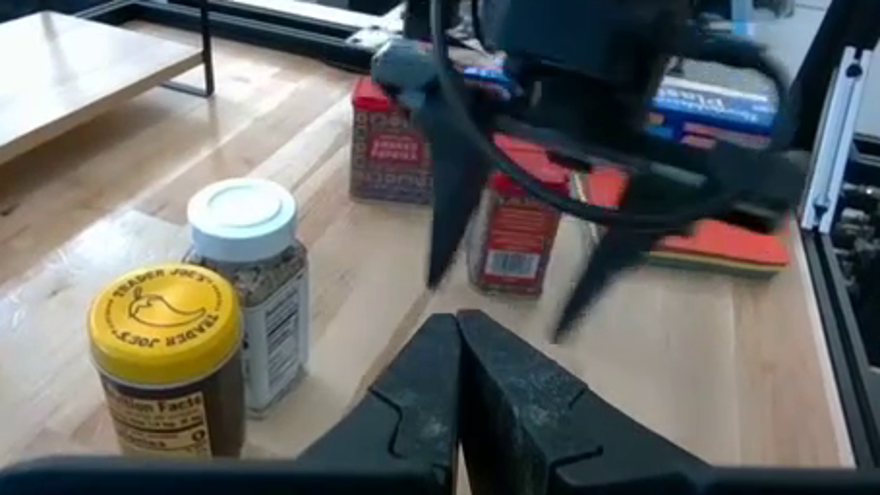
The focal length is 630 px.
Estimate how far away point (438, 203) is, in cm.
27.8
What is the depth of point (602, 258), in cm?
25.0
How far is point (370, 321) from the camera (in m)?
0.367
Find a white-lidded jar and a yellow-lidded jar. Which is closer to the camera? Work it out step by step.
White-lidded jar: pixel (242, 209), depth ≈ 25.6 cm
Yellow-lidded jar: pixel (165, 314), depth ≈ 20.7 cm
Comparison: 20.7 < 25.6
Closer: yellow-lidded jar
